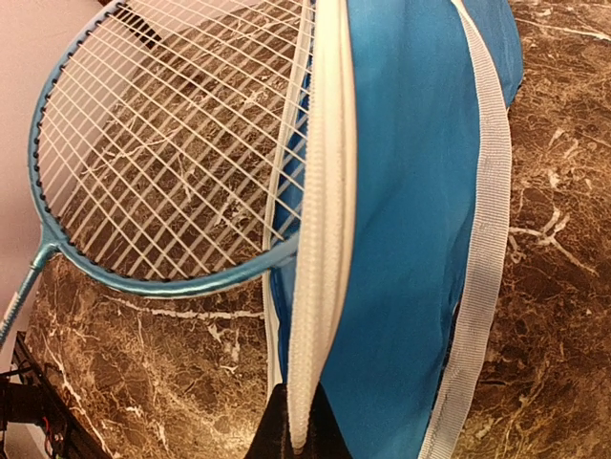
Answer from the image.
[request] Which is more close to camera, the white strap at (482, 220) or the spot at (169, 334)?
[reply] The white strap at (482, 220).
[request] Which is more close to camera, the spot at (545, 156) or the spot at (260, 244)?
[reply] The spot at (545, 156).
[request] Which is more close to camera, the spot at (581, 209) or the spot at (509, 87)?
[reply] The spot at (581, 209).
